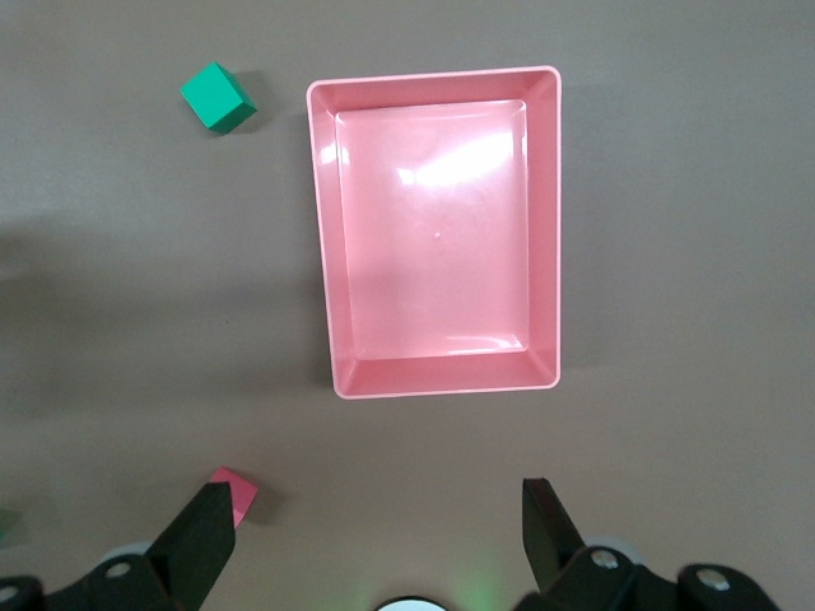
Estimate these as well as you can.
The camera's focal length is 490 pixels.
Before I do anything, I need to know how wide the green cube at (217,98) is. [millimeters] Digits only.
55
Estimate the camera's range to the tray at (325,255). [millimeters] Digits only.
508
